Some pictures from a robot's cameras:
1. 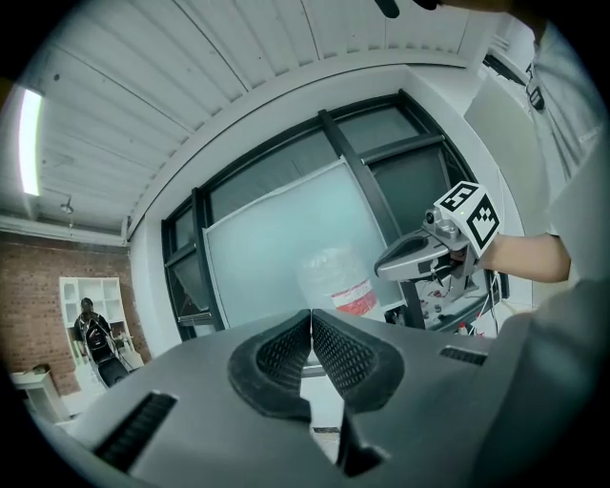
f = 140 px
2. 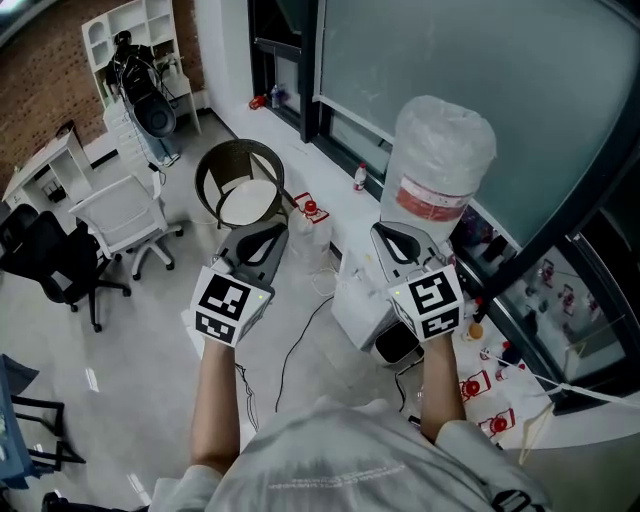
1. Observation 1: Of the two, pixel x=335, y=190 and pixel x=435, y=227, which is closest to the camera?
Pixel x=435, y=227, it seems.
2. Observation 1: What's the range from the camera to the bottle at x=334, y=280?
I'd say 17.8 in.
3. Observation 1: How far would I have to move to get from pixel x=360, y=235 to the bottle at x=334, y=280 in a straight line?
Roughly 27.0 in.
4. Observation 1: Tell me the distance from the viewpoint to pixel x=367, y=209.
Its depth is about 40.6 in.
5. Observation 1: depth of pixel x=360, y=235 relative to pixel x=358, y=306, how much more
Pixel x=360, y=235 sits 23.9 in further back.
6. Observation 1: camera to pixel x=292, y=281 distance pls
It's about 44.7 in away.
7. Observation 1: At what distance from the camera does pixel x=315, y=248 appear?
The depth is 43.8 in.
